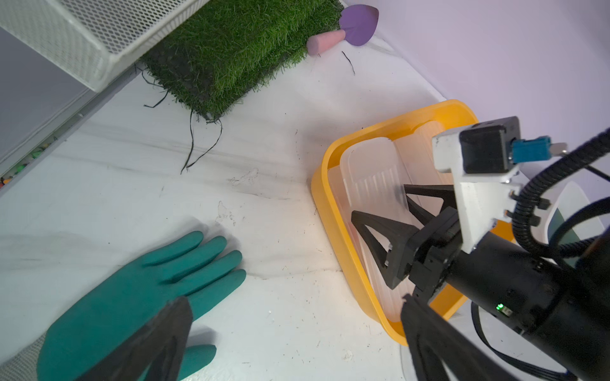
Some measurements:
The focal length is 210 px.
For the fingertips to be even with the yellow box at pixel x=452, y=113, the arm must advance 34.6 centimetres.
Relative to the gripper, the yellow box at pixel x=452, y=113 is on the right.
